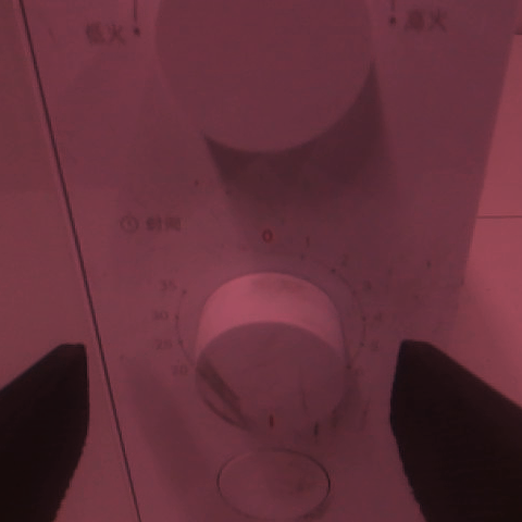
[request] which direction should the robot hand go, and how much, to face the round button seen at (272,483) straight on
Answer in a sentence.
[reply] To line the gripper up with the round button seen at (272,483), it should move 0.010m right and 0.060m down.
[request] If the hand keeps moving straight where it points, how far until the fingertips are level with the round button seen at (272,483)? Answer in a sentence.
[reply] For the fingertips to be even with the round button seen at (272,483), the arm must advance 0.032m.
